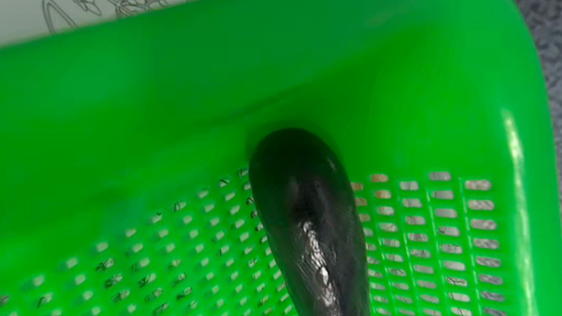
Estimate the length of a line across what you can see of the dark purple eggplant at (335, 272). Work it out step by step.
Physical size ≈ 3.4 cm
Edge pixels: (288, 289), (366, 262)
Size in pixels = √((366 - 288)² + (289 - 262)²) = 83 px
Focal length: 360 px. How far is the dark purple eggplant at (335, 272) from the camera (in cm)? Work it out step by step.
Distance = focal length · physical size / size in pixels = 360 · 3.4 / 83 = 14.7 cm
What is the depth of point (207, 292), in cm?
16.1
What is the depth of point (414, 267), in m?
0.153
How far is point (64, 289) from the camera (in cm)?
13.0
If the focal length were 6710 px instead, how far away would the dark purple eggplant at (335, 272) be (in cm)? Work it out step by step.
Distance = focal length · physical size / size in pixels = 6710 · 3.4 / 83 = 274.9 cm
